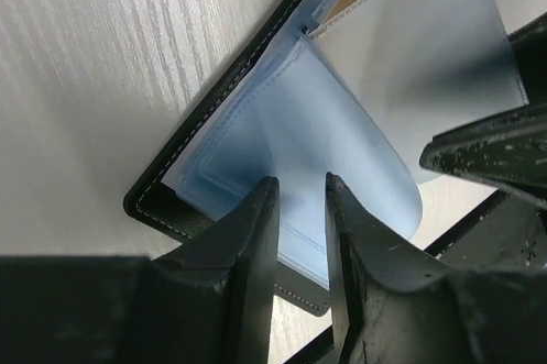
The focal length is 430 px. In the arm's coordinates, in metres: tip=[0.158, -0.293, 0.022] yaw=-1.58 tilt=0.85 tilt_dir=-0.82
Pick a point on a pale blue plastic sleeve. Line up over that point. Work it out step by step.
Pale blue plastic sleeve: at (303, 130)
Going straight down, the gripper lands at: (296, 183)
Error right in the image ~ 0.002 m
Error up in the image ~ 0.019 m
Image right, in the arm's axes = (cos(yaw), sin(yaw)) = (cos(-1.58), sin(-1.58)) = (-0.009, -1.000)
Image up, in the arm's axes = (-sin(yaw), cos(yaw)) = (1.000, -0.009)
Move = error right * image right + error up * image up = 0.002 * (-0.009, -1.000) + 0.019 * (1.000, -0.009) = (0.019, -0.002) m
New position = tip + move = (0.158, -0.293) + (0.019, -0.002) = (0.177, -0.295) m
Distance to move = sqrt(0.019**2 + (-0.002)**2) = 0.019 m
Lined up already (within 0.02 m)? 0.019 < 0.02, so yes
